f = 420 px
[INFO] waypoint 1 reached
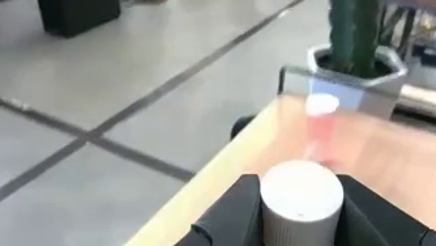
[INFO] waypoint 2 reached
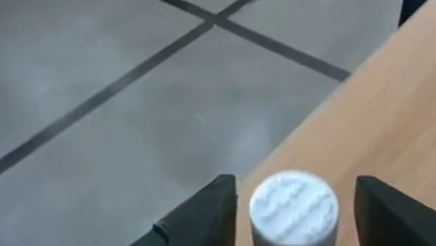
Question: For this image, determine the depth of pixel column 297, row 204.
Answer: It's about 8.5 centimetres away.

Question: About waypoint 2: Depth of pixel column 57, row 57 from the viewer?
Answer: About 208.5 centimetres from the camera.

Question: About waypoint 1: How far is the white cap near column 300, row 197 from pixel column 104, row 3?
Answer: Close to 364.7 centimetres.

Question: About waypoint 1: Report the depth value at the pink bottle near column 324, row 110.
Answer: Looks like 34.9 centimetres.

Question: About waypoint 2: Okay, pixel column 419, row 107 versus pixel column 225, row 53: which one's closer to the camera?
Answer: Going with pixel column 419, row 107.

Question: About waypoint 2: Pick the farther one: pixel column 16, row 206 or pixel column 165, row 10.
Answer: My answer is pixel column 165, row 10.

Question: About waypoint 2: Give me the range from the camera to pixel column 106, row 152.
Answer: Close to 160.1 centimetres.

